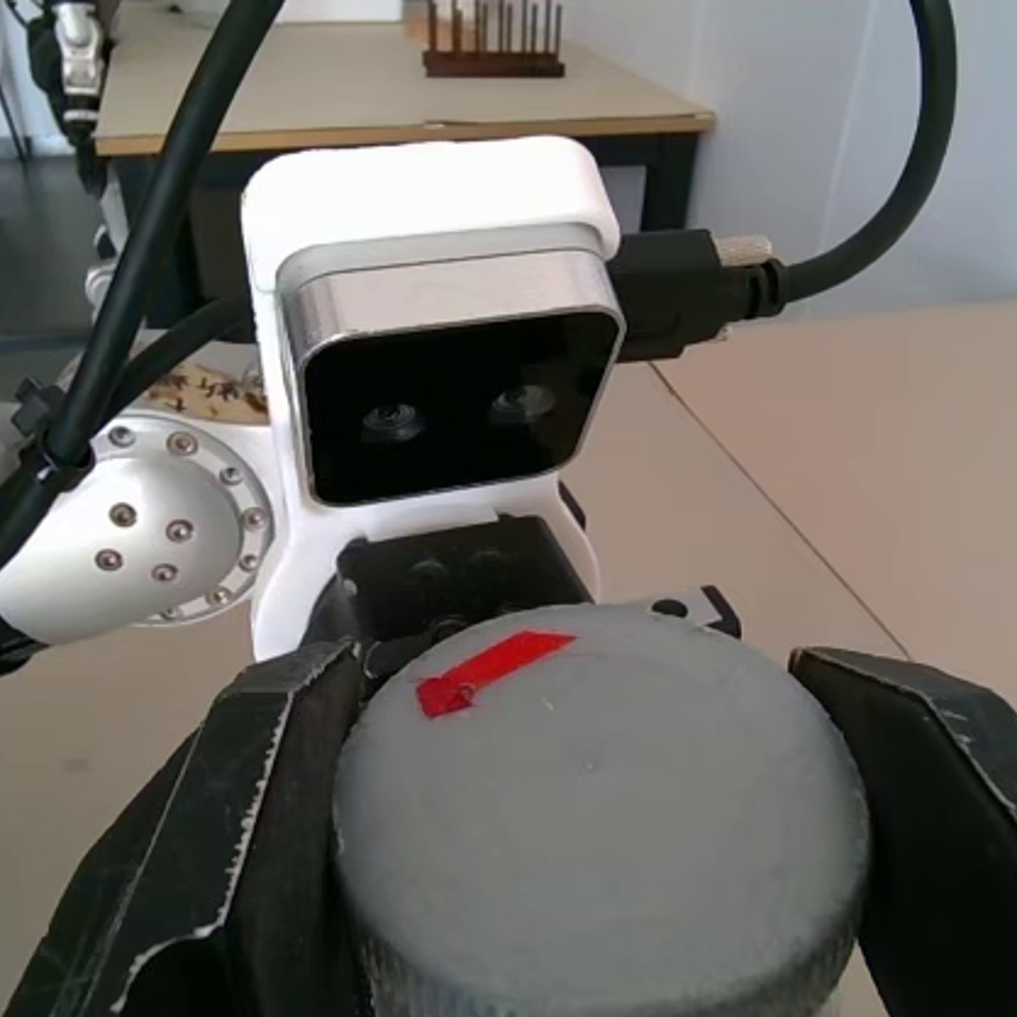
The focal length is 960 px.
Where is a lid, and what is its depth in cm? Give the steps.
Pixel: (603, 840)
Edge pixels: (335, 819), (858, 897)
Size in the image = sqrt((858 - 335)^2 + (897 - 819)^2) = 529 px
True size: about 4.2 cm
Distance = focal length * true size / size in the image = 960 * 4.2 / 529 = 7.6 cm
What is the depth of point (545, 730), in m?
0.09
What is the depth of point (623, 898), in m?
0.07
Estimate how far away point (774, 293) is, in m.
0.15
